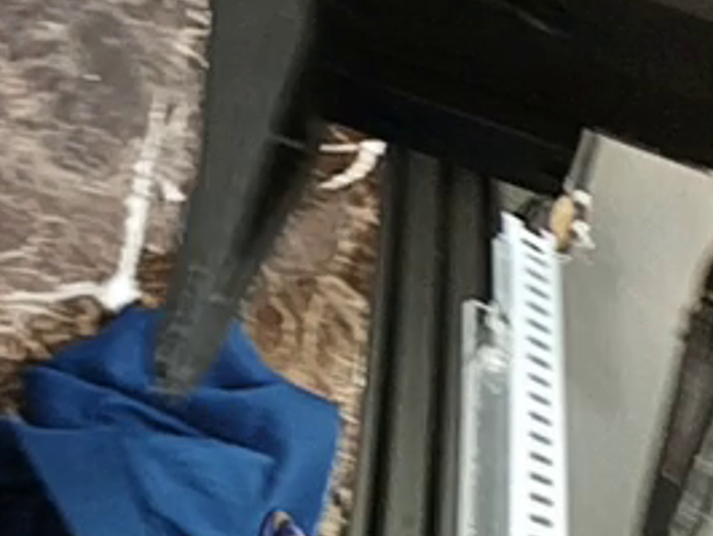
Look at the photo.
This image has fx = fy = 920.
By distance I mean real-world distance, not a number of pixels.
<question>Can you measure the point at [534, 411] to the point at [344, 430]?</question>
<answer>about 12 centimetres</answer>
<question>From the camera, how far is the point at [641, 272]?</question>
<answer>about 58 centimetres</answer>
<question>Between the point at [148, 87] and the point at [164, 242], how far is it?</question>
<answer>about 8 centimetres</answer>
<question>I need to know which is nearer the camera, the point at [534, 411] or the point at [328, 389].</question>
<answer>the point at [328, 389]</answer>
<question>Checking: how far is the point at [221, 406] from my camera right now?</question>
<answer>about 28 centimetres</answer>
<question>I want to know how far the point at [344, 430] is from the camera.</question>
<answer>about 37 centimetres</answer>
